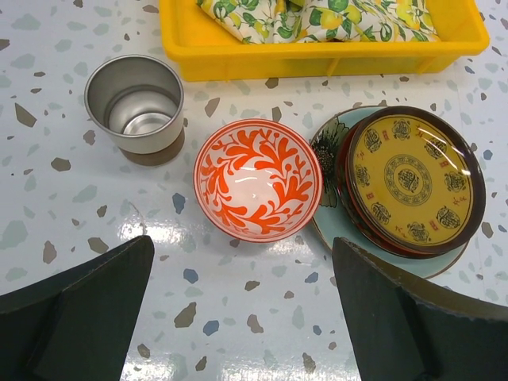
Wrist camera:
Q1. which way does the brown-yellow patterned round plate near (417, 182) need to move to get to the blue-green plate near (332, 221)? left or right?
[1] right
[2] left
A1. [2] left

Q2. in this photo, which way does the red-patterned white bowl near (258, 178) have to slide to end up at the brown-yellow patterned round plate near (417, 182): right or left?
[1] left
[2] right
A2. [2] right

